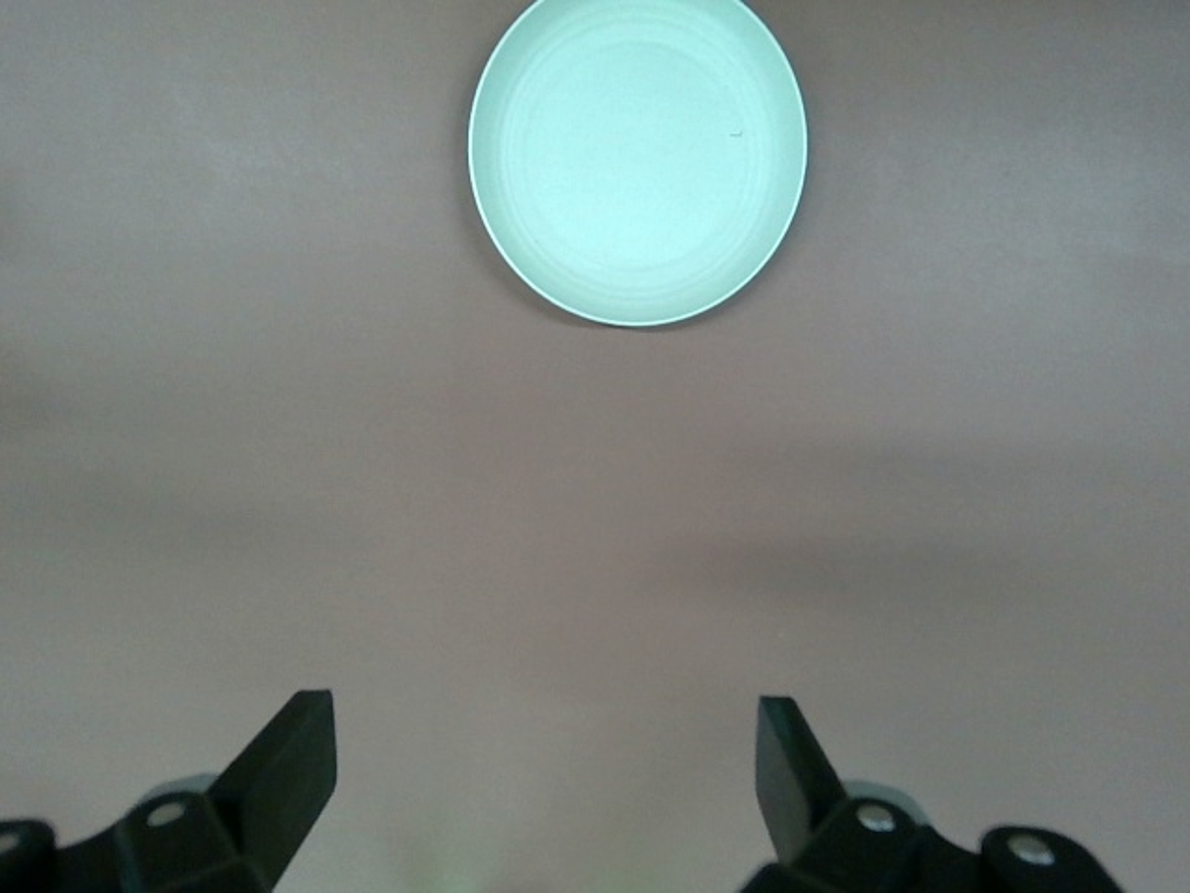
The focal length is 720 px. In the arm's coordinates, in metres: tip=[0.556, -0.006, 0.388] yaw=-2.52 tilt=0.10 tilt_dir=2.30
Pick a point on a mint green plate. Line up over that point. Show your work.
Mint green plate: pixel (638, 157)
Spot straight below the gripper: (574, 420)
Offset right in the image ≈ 0.047 m
Offset up in the image ≈ 0.186 m
Image right, in the arm's axes = (cos(yaw), sin(yaw)) = (cos(-2.52), sin(-2.52)) = (-0.813, -0.582)
Image up, in the arm's axes = (-sin(yaw), cos(yaw)) = (0.582, -0.813)
Move = offset right × image right + offset up × image up = 0.047 × (-0.813, -0.582) + 0.186 × (0.582, -0.813) = (0.070, -0.179) m
New position = tip + move = (0.556, -0.006) + (0.070, -0.179) = (0.626, -0.185) m
Length of the move = √(0.070² + (-0.179)²) = 0.192 m
Lined up before moving (within 0.02 m)? 0.192 ≥ 0.02, so no
